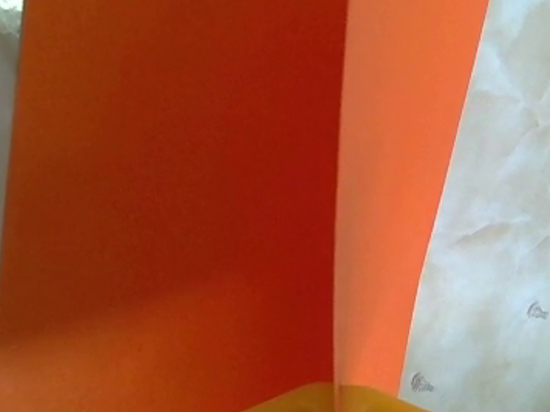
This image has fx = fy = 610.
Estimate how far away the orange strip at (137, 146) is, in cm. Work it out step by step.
Real size ~ 5.9 cm
Endpoints: (14, 140), (335, 156)
Size in the image = sqrt((335 - 14)**2 + (156 - 140)**2) = 321 px
Distance = focal length * real size / size in the image = 610 * 5.9 / 321 = 11.2 cm
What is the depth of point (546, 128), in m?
0.171
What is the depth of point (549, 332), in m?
0.213
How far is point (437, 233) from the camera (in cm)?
15.6
